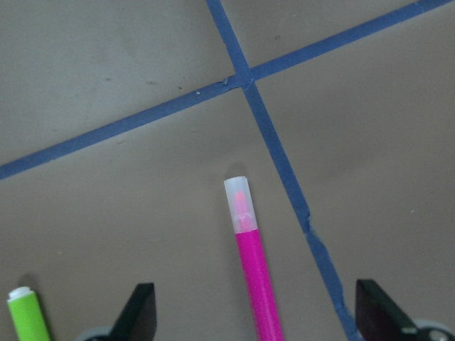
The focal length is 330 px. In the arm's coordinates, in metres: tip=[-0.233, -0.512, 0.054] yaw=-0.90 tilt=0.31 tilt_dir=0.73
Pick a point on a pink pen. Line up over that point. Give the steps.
Pink pen: at (263, 303)
Going straight down, the gripper lands at: (250, 278)
Error right in the image ≈ 0.008 m
Error up in the image ≈ -0.015 m
Image right, in the arm's axes = (cos(yaw), sin(yaw)) = (cos(-0.90), sin(-0.90)) = (0.622, -0.783)
Image up, in the arm's axes = (-sin(yaw), cos(yaw)) = (0.783, 0.622)
Move = error right * image right + error up * image up = 0.008 * (0.622, -0.783) + (-0.015) * (0.783, 0.622) = (-0.007, -0.016) m
Target = tip + move = (-0.233, -0.512) + (-0.007, -0.016) = (-0.240, -0.528) m
Length of the move = sqrt((-0.007)^2 + (-0.016)^2) = 0.017 m
Already lined up (within 0.02 m)? 0.017 < 0.02, so yes
